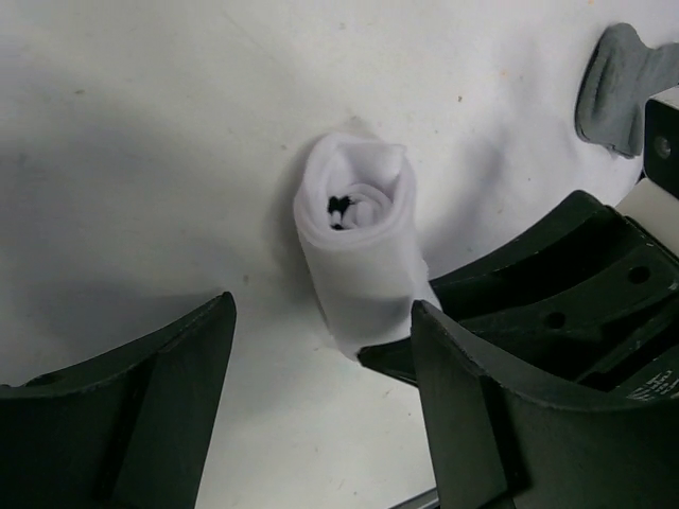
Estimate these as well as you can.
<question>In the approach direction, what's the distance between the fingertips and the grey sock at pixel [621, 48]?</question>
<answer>23.4 centimetres</answer>
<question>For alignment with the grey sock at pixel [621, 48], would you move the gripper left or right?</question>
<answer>Right</answer>
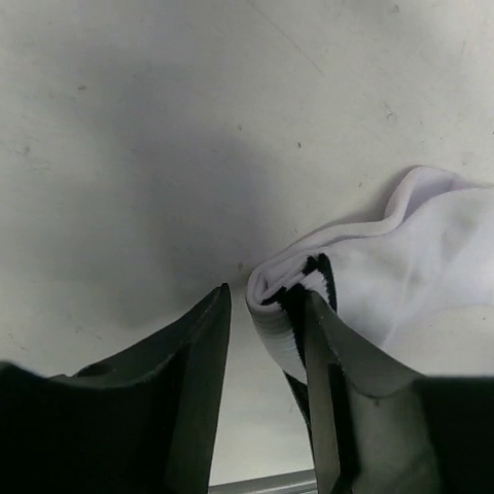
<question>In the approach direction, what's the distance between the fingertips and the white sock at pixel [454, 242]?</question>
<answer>4.9 centimetres</answer>
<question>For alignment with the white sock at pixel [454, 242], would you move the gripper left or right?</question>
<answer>Right</answer>
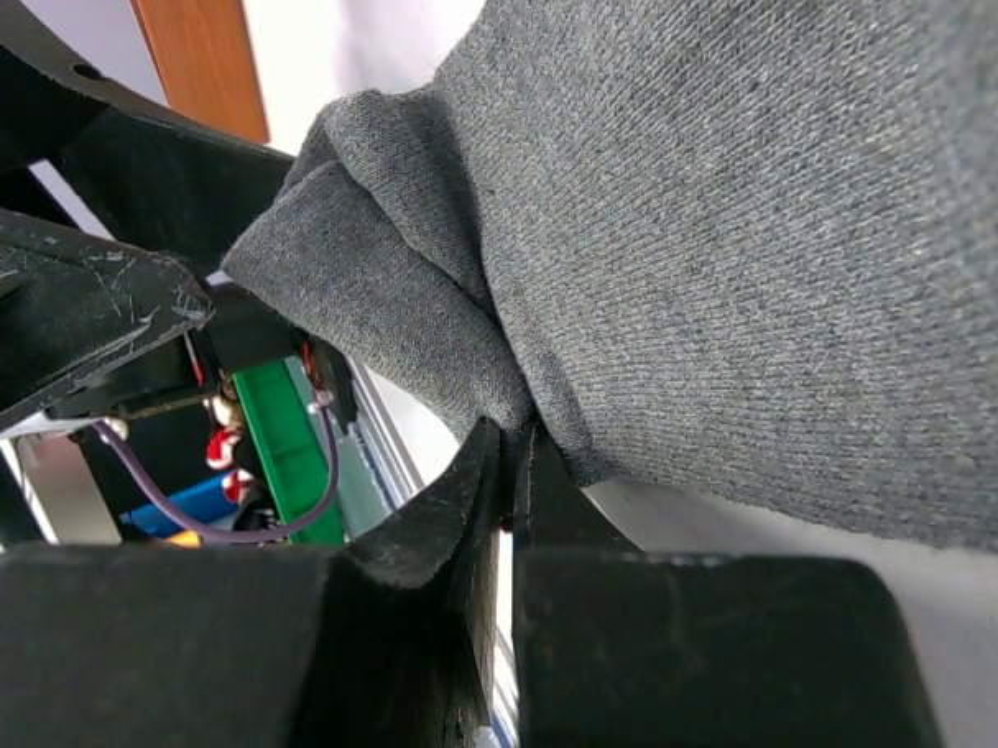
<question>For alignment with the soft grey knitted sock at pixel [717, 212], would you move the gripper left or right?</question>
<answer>Right</answer>
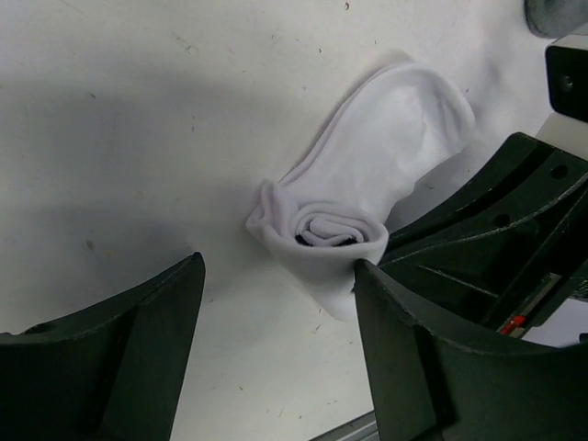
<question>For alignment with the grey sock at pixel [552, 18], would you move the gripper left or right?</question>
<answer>Right</answer>
